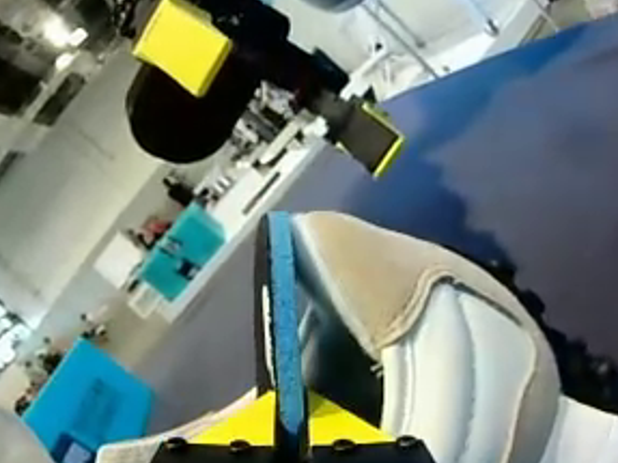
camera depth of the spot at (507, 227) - 25.0 centimetres
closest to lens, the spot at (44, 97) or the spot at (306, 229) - the spot at (306, 229)
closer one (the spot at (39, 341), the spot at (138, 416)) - the spot at (138, 416)
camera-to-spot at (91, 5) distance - 612.4 centimetres
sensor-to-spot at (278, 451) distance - 8.7 centimetres
